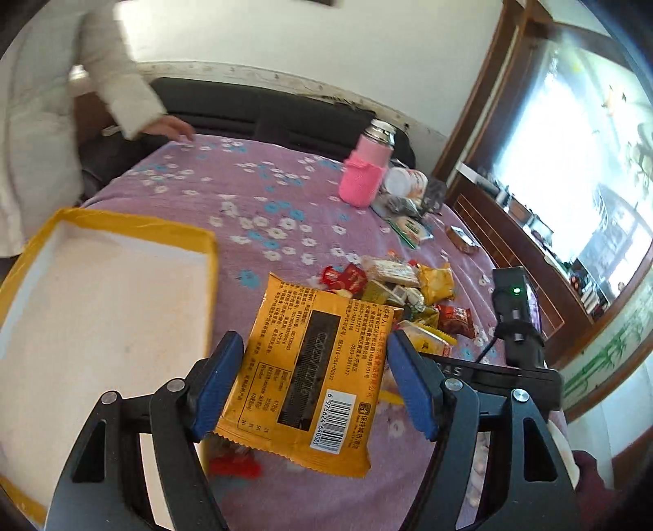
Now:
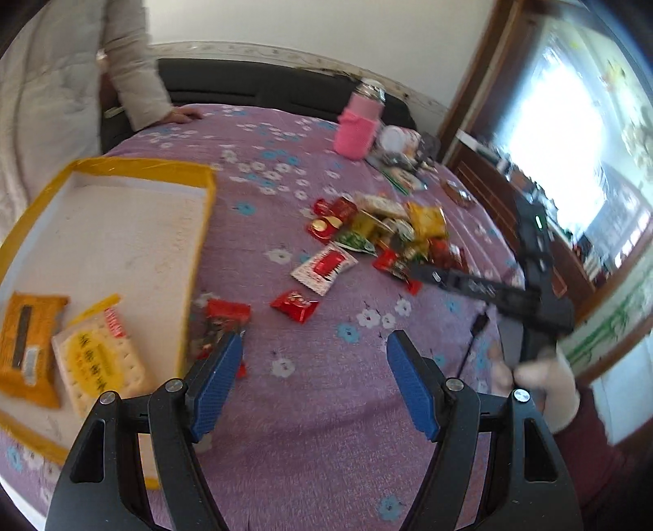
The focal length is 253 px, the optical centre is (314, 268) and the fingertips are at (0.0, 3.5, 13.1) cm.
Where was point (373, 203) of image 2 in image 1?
[384, 270]
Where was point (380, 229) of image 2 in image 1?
[391, 302]
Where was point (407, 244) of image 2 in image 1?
[416, 315]
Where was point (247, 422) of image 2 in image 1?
[266, 516]
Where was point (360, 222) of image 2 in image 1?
[372, 295]
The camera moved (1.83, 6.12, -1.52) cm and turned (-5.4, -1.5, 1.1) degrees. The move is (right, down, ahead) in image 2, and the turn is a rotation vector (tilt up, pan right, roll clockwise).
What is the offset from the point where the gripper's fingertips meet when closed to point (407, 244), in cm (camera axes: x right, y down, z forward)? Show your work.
Match in image 1: (416, 315)
Lens distortion: too large to triangulate
Estimated depth: about 31.6 cm
Right of the camera: about 12.2 cm
Down from the camera: about -3.1 cm
From the fingertips = (right, down, depth) - fingertips = (12.2, -3.1, 31.6) - (0.0, 3.5, 13.1) = (12.2, -6.6, 18.5) cm
Between the fingers? no
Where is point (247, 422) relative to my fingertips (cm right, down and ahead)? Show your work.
Match in image 1: (266, 516)
Lens distortion: too large to triangulate
Estimated depth: about 14.5 cm
Right of the camera: about -4.6 cm
Down from the camera: about 10.6 cm
From the fingertips = (right, down, depth) - fingertips = (-4.6, 10.6, 14.5) - (0.0, 3.5, 13.1) = (-4.6, 7.1, 1.4) cm
Between the fingers? no
